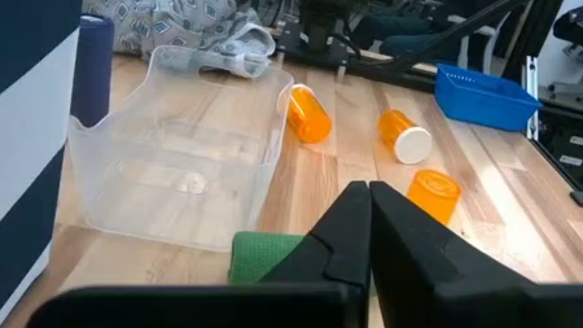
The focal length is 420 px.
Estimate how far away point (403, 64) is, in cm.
78.7
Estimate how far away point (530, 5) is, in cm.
74.2
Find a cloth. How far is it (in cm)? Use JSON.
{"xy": [171, 8], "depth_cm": 55.8}
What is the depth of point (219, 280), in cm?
29.2
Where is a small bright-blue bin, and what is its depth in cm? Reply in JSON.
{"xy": [482, 99], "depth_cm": 68.4}
